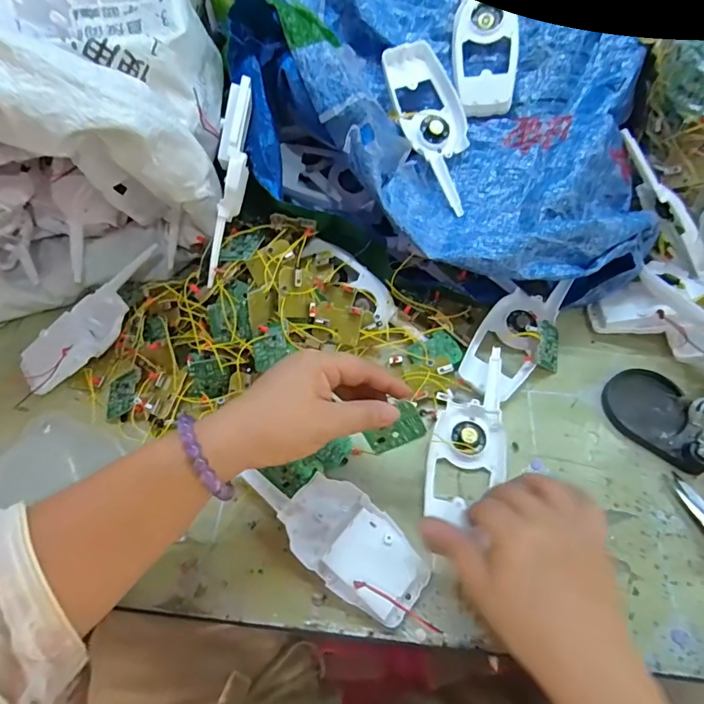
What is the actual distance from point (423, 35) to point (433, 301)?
25.6 cm

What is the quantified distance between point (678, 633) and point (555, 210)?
1.059 ft

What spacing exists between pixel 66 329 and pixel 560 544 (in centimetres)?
44.1

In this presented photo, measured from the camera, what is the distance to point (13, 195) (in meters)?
0.432

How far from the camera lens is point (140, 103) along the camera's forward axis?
0.999 ft

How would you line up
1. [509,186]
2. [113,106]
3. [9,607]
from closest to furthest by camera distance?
1. [9,607]
2. [113,106]
3. [509,186]

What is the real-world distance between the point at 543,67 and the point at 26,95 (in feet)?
1.366

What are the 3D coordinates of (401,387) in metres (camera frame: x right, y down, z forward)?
(0.034, 0.024, 0.312)

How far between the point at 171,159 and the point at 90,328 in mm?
195

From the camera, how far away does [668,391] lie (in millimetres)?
393

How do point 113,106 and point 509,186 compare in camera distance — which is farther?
point 509,186

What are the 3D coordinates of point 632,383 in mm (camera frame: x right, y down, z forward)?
(248, 28, 404)

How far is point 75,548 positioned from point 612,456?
1.273 feet

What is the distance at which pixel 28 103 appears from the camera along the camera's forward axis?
267 millimetres

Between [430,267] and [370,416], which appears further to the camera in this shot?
[430,267]

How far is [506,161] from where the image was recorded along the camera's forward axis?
0.422 meters

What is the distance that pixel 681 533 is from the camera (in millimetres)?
340

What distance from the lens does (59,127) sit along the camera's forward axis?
27.7cm

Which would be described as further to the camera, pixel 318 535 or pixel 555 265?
pixel 555 265

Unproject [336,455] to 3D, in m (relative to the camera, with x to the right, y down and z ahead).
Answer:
(-0.013, 0.085, 0.373)

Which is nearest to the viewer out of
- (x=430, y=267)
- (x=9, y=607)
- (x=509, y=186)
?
(x=9, y=607)

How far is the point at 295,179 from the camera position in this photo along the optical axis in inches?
17.74

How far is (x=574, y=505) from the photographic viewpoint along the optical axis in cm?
28.9
